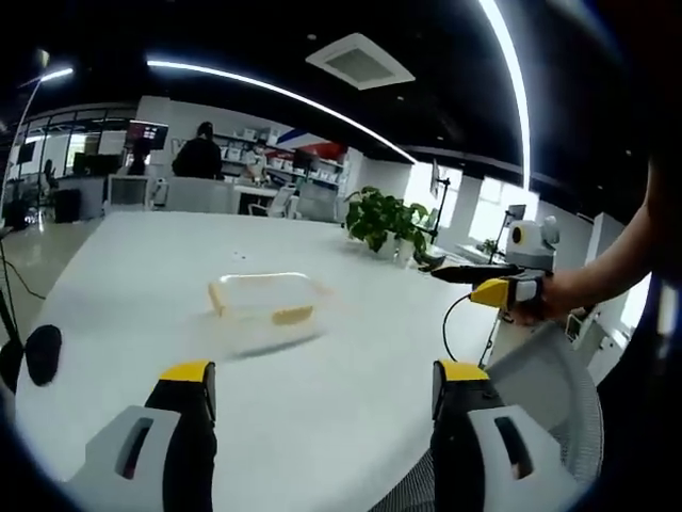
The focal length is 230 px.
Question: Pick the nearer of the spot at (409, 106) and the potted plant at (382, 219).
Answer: The potted plant at (382, 219)

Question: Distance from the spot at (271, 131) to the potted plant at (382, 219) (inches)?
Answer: 217.1 in

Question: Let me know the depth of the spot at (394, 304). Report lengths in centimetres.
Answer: 54.7 cm

